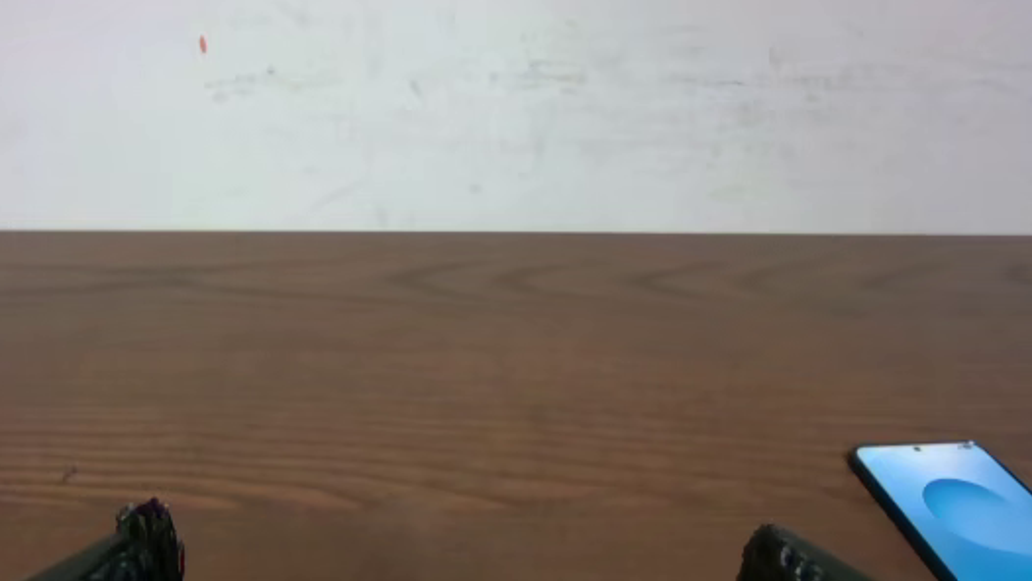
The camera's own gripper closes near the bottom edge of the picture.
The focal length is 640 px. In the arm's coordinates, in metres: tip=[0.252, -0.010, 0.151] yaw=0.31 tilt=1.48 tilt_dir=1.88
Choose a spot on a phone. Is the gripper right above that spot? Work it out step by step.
Phone: pixel (997, 546)
Going straight down, the gripper lands: below the picture
Offset right in the picture ≈ 0.255 m
Offset up in the picture ≈ 0.139 m
Picture right, in the arm's axes = (cos(yaw), sin(yaw)) = (cos(0.31), sin(0.31)) = (0.952, 0.305)
Picture up, in the arm's axes = (-sin(yaw), cos(yaw)) = (-0.305, 0.952)
Move = offset right × picture right + offset up × picture up = 0.255 × (0.952, 0.305) + 0.139 × (-0.305, 0.952) = (0.200, 0.210) m
Target = tip + move = (0.252, -0.010) + (0.200, 0.210) = (0.452, 0.200) m
Distance to move = √(0.200² + 0.210²) = 0.290 m
Lined up (within 0.02 m)? 0.290 ≥ 0.02, so no
